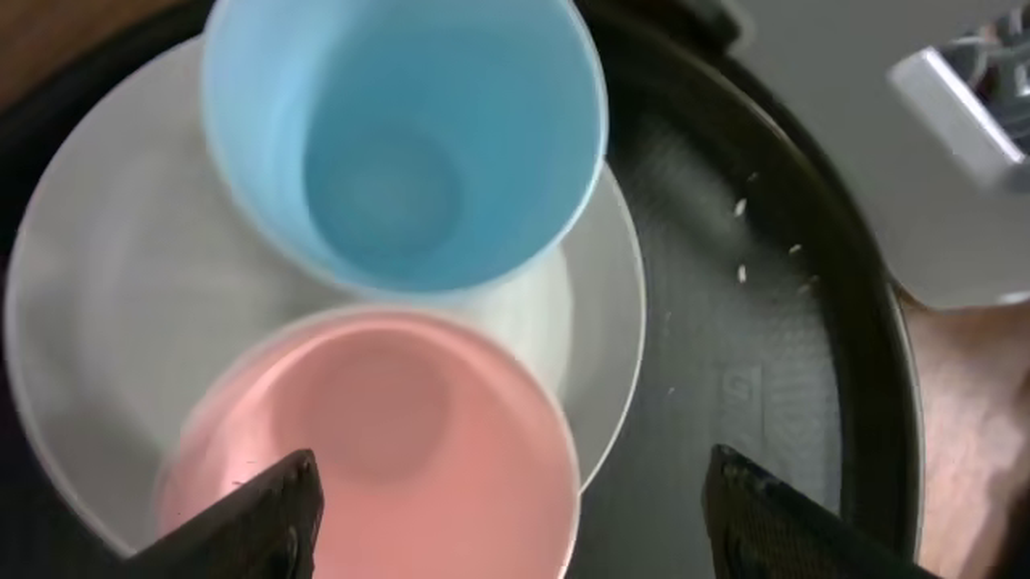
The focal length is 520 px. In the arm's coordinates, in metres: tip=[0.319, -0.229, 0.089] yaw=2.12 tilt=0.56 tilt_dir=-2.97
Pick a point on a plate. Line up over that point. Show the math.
Plate: at (152, 288)
Where the gripper would land: (453, 398)
Gap right in the image ~ -0.096 m
Gap up in the image ~ 0.037 m
Image right, in the arm's axes = (cos(yaw), sin(yaw)) = (cos(2.12), sin(2.12)) = (-0.522, 0.853)
Image up, in the arm's axes = (-sin(yaw), cos(yaw)) = (-0.853, -0.522)
Move = gap right * image right + gap up * image up = -0.096 * (-0.522, 0.853) + 0.037 * (-0.853, -0.522) = (0.019, -0.101) m
New position = tip + move = (0.319, -0.229) + (0.019, -0.101) = (0.338, -0.330) m
Length of the move = sqrt(0.019**2 + (-0.101)**2) = 0.103 m
Lined up before moving (within 0.02 m)? 0.103 >= 0.02, so no
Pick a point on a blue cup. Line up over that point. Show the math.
Blue cup: at (356, 190)
Where the gripper would land: (453, 398)
Gap right in the image ~ -0.035 m
Gap up in the image ~ 0.071 m
Image right, in the arm's axes = (cos(yaw), sin(yaw)) = (cos(2.12), sin(2.12)) = (-0.522, 0.853)
Image up, in the arm's axes = (-sin(yaw), cos(yaw)) = (-0.853, -0.522)
Move = gap right * image right + gap up * image up = -0.035 * (-0.522, 0.853) + 0.071 * (-0.853, -0.522) = (-0.042, -0.067) m
New position = tip + move = (0.319, -0.229) + (-0.042, -0.067) = (0.277, -0.296) m
Length of the move = sqrt((-0.042)**2 + (-0.067)**2) = 0.079 m
Lined up before moving (within 0.02 m)? 0.079 >= 0.02, so no
